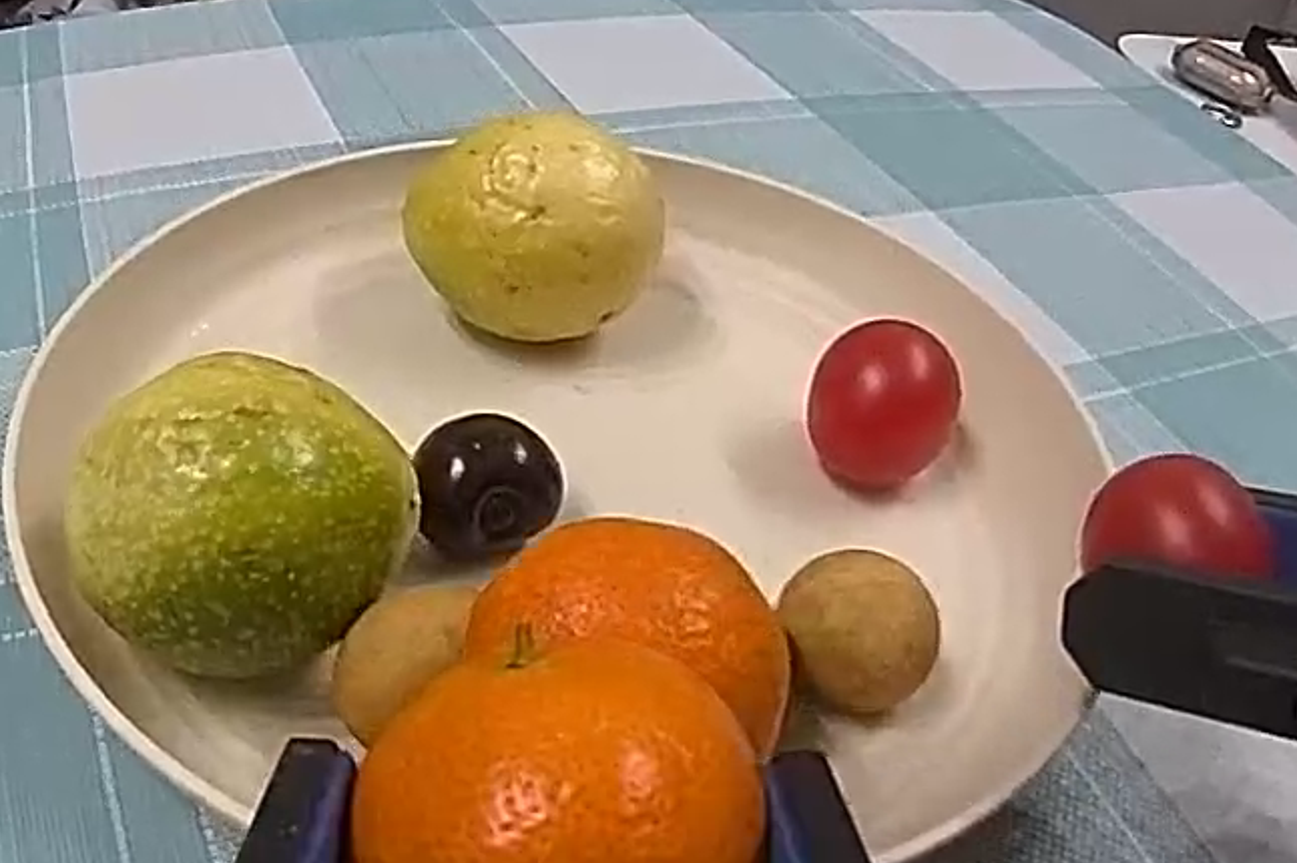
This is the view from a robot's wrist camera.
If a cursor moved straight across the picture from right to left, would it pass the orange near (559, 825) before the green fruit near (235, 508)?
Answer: yes
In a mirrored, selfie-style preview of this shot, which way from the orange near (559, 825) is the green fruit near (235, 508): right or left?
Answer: right
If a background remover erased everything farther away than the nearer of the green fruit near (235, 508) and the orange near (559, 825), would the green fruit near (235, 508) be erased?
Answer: yes
